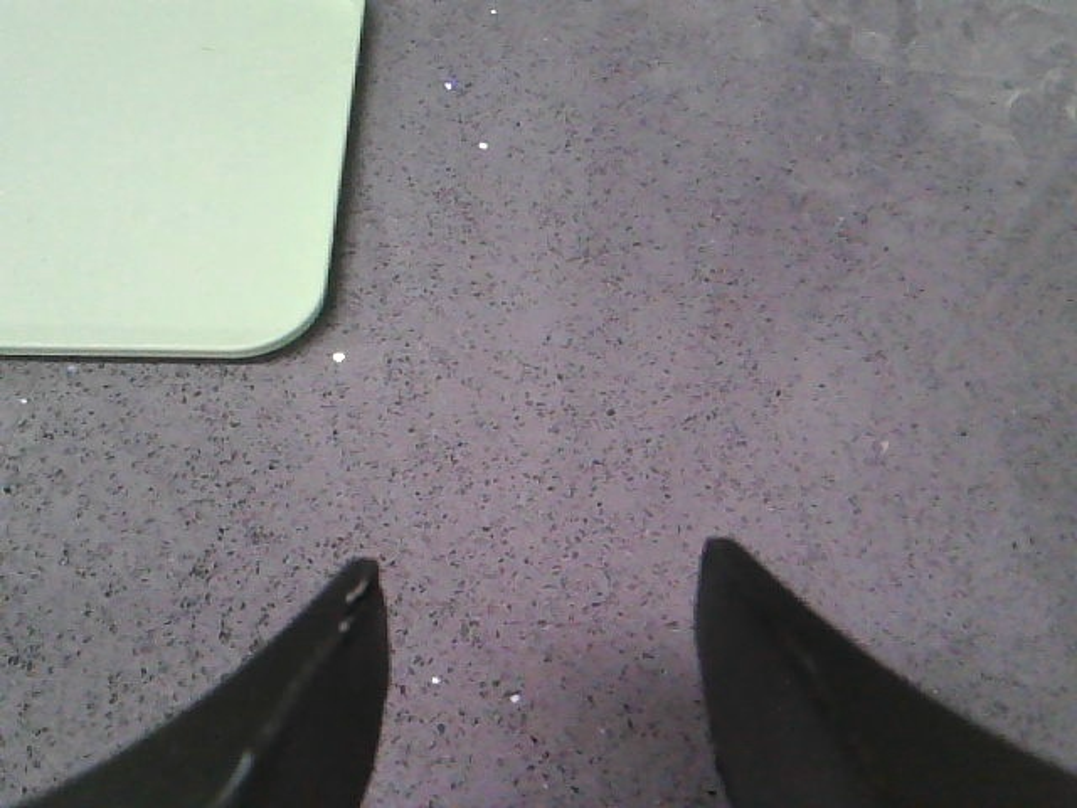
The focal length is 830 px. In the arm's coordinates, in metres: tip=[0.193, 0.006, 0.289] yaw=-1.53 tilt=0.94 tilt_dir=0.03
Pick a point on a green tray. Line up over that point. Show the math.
Green tray: pixel (174, 130)
Going straight down, the gripper lands at: (546, 792)
Gap right in the image ≈ -0.180 m
Gap up in the image ≈ 0.297 m
Image right, in the arm's axes = (cos(yaw), sin(yaw)) = (cos(-1.53), sin(-1.53)) = (0.041, -0.999)
Image up, in the arm's axes = (-sin(yaw), cos(yaw)) = (0.999, 0.041)
Move = gap right · image right + gap up · image up = -0.180 · (0.041, -0.999) + 0.297 · (0.999, 0.041) = (0.289, 0.192) m
New position = tip + move = (0.193, 0.006) + (0.289, 0.192) = (0.482, 0.198) m
Distance to move = √(0.289² + 0.192²) = 0.347 m
Lined up already (within 0.02 m)? 0.347 ≥ 0.02, so no
